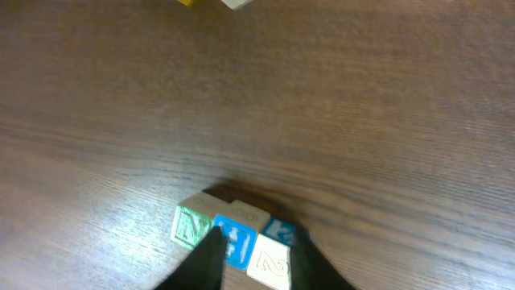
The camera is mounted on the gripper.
If the pale block at (269,269) were nudged slightly to the right in the image, would the gap between it and the green block at (191,225) in the photo shrink? No
In the horizontal range covered by the pale block at (269,269) and the green block at (191,225), is the pale block at (269,269) at the right or left end? Right
